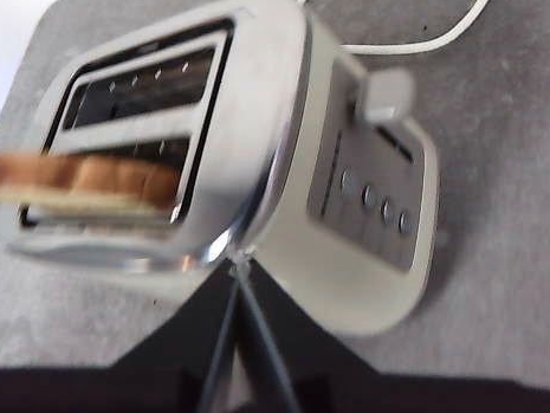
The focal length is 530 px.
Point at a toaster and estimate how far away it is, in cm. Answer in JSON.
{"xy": [303, 157], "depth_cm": 23.9}
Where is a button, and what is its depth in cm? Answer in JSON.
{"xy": [387, 208], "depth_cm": 28.9}
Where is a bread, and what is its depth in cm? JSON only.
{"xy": [62, 184], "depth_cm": 24.5}
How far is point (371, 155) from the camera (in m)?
0.280
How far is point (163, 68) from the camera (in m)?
0.317
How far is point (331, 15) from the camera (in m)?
0.503
